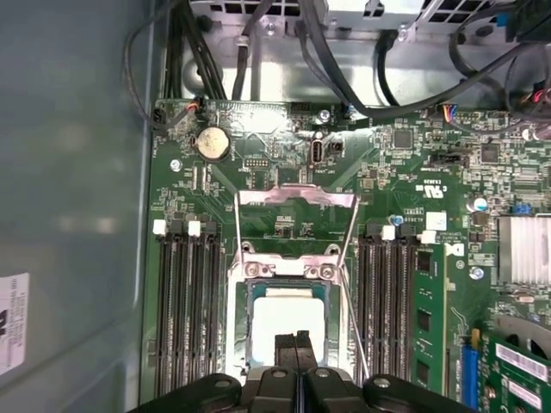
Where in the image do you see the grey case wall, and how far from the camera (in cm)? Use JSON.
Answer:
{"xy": [70, 172], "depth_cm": 13.6}

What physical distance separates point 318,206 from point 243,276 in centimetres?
6.4

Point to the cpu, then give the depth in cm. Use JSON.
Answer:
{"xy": [288, 311], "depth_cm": 20.6}

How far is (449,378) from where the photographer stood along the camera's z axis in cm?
21.3

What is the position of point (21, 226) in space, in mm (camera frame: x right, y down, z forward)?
(-82, 5, 110)

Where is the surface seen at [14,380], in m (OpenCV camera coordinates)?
(-0.083, 0.055, 0.109)

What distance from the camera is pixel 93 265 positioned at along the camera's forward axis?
15.6 cm

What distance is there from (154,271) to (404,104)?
201 mm

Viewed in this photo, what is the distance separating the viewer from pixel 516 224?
0.695ft

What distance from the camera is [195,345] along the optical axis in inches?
8.24

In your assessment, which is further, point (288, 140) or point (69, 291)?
point (288, 140)

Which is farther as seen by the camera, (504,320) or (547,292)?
(547,292)

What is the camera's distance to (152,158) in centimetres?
21.9

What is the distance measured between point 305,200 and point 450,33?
16.2 centimetres

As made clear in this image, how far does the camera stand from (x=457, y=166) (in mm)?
222

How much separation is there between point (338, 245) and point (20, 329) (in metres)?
0.165

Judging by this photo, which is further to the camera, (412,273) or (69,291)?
(412,273)

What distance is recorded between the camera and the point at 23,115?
0.360 ft

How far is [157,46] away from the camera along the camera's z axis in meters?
0.226
